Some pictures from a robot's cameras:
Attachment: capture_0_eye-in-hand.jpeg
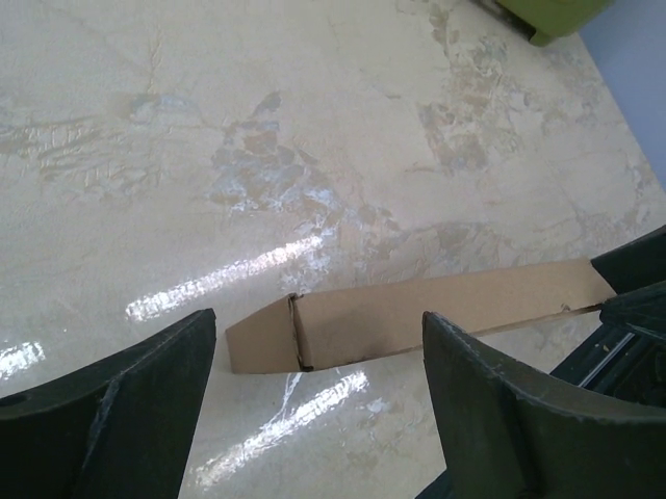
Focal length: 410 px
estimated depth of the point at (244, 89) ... 33.0 centimetres.
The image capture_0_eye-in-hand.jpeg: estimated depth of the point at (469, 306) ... 19.5 centimetres.
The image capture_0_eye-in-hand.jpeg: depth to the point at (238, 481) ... 25.3 centimetres.
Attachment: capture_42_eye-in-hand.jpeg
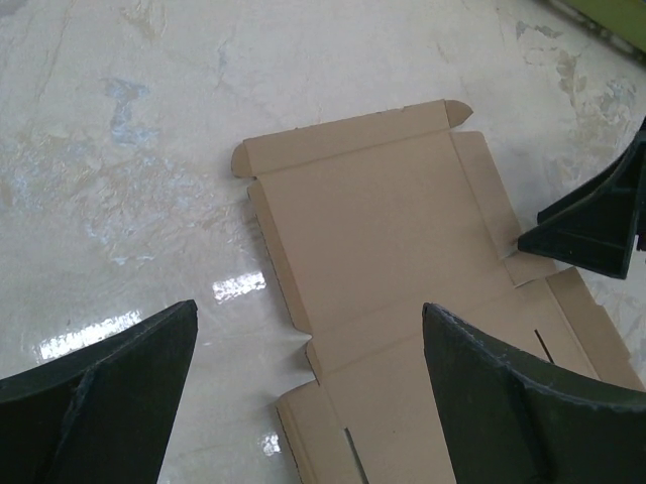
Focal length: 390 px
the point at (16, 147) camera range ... 26.9 centimetres.
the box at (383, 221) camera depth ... 33.8 centimetres.
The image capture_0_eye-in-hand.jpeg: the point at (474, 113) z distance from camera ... 44.8 centimetres.
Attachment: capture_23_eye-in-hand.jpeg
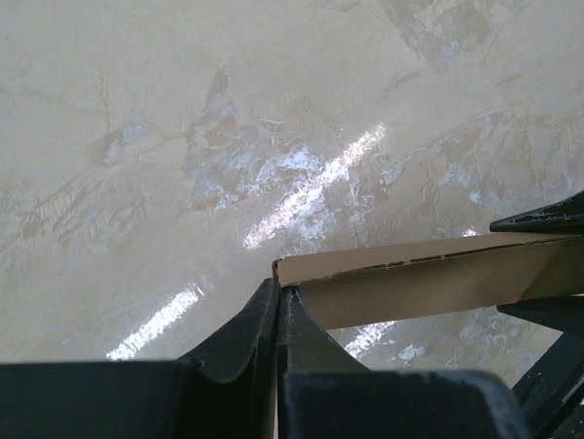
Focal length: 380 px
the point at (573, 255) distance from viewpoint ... 15.7 centimetres.
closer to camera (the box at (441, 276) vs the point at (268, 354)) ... The point at (268, 354).
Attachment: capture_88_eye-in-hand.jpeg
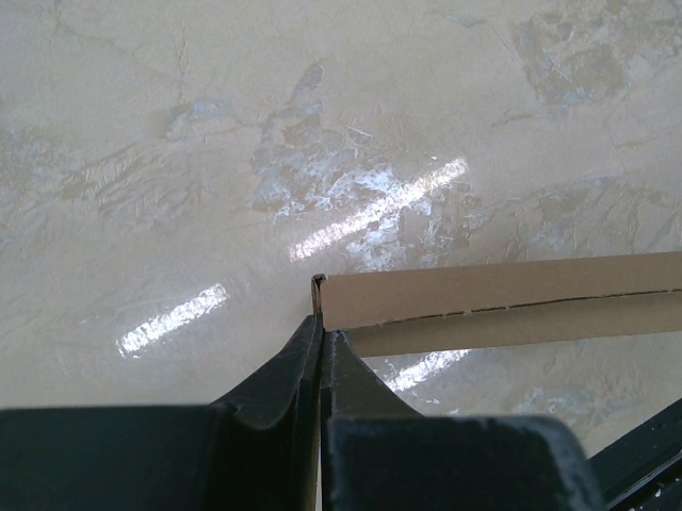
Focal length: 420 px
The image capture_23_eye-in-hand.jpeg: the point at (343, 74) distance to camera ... 31.3 centimetres.
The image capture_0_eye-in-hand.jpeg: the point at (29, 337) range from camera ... 22.7 centimetres.
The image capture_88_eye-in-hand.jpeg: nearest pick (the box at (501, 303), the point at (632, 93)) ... The box at (501, 303).
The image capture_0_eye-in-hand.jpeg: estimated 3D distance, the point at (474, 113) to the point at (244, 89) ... 25.7 centimetres.
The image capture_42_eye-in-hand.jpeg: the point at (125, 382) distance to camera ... 9.5 centimetres.
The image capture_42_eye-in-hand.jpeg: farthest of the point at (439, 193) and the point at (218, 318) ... The point at (439, 193).
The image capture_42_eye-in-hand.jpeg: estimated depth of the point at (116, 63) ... 30.2 centimetres.
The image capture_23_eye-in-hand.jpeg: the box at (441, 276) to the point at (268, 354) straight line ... 10.0 centimetres.
